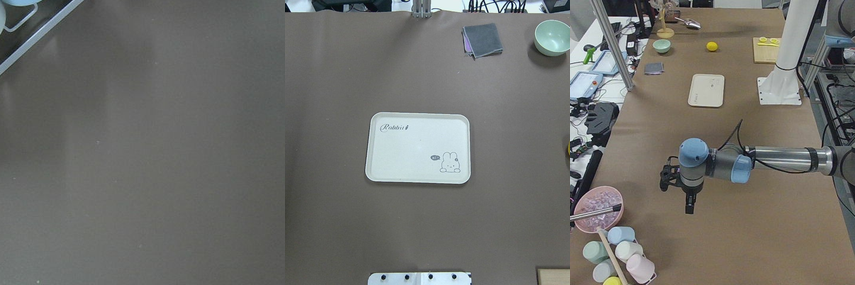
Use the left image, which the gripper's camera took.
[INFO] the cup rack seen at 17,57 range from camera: 374 mm
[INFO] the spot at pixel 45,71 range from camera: 375 mm
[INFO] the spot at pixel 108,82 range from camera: 376 mm
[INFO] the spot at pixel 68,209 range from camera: 360 mm
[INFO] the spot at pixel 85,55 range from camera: 378 mm
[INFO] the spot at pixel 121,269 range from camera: 354 mm
